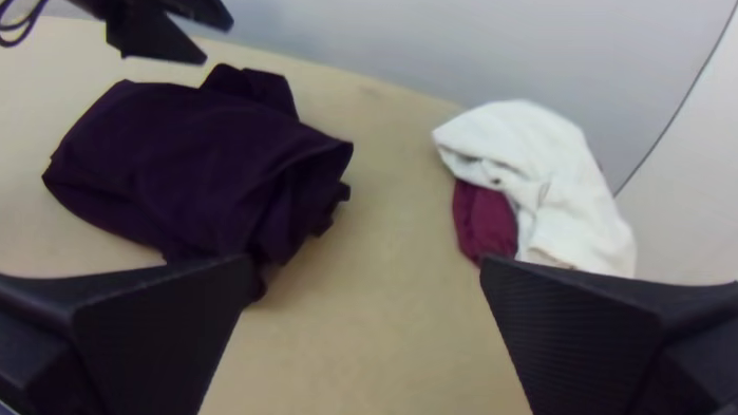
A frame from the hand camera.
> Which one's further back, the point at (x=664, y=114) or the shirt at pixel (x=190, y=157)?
the point at (x=664, y=114)
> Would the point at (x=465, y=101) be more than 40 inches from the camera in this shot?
no
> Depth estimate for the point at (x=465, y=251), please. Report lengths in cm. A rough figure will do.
34 centimeters
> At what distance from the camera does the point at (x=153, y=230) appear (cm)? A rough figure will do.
25 centimeters
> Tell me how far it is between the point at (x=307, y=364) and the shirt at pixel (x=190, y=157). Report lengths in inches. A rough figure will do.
7 inches
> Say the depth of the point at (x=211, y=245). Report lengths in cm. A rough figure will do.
24 centimeters
